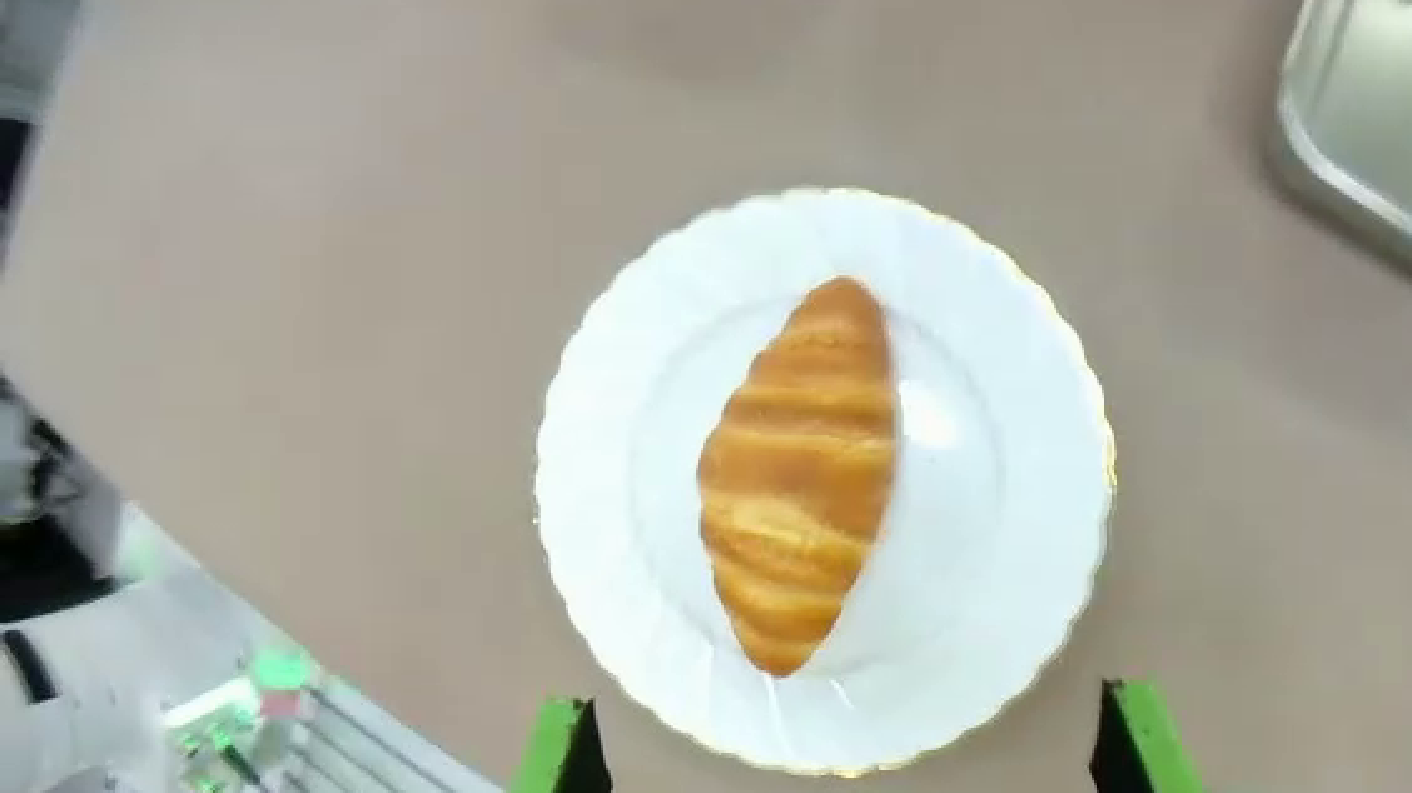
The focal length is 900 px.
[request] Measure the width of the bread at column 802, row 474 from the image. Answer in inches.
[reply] 2.6 inches wide.
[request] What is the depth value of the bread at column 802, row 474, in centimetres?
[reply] Close to 30.6 centimetres.
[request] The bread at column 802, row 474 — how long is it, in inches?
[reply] Probably 4.9 inches.
